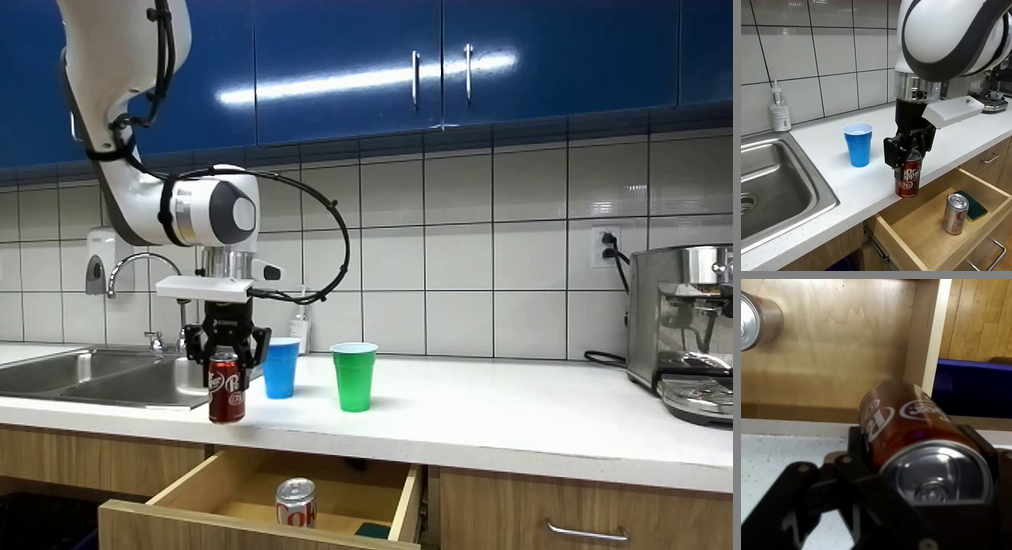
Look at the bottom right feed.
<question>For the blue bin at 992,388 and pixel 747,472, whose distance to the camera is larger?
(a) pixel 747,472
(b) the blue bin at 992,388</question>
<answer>b</answer>
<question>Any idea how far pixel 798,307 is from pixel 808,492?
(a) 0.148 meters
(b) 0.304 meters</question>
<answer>b</answer>
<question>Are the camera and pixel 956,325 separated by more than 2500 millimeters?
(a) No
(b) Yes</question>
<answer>a</answer>
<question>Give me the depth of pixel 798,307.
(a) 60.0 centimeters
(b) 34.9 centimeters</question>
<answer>b</answer>
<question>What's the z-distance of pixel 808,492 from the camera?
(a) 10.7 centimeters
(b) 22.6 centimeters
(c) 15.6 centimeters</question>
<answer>a</answer>
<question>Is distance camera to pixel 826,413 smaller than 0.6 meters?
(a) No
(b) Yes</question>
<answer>b</answer>
